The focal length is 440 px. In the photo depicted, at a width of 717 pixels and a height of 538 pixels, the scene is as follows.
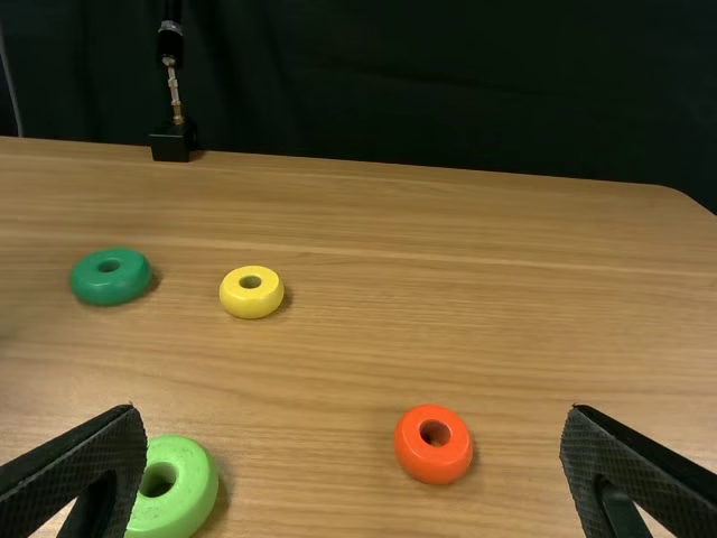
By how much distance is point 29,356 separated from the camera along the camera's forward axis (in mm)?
286

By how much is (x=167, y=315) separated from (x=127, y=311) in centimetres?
3.1

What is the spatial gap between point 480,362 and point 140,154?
506 mm

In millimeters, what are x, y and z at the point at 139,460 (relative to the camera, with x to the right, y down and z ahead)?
(-46, 41, 94)

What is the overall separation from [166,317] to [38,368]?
0.084m

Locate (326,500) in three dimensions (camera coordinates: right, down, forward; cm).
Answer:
(-1.3, 11.9, 22.4)

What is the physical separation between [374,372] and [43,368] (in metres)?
0.217

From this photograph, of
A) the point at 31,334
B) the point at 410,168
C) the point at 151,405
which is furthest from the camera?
the point at 410,168

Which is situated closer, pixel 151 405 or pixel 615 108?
pixel 151 405

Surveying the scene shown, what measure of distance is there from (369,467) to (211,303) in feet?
0.588

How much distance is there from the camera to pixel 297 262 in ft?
1.301

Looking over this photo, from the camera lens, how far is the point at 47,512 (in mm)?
68

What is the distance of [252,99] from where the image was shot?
0.669 metres

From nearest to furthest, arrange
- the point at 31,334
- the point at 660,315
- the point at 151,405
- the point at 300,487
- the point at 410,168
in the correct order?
the point at 300,487, the point at 151,405, the point at 31,334, the point at 660,315, the point at 410,168

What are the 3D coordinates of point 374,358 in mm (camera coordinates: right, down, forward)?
(17, 62, 308)

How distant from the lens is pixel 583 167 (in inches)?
26.38

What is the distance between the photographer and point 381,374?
0.971ft

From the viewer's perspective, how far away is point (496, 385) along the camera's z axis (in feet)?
0.969

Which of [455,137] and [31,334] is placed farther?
[455,137]

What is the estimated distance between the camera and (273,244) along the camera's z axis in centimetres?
41.7

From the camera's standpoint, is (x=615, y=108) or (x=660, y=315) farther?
(x=615, y=108)

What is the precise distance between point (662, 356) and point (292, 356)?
279 mm

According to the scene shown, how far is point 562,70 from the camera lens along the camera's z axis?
1.977ft
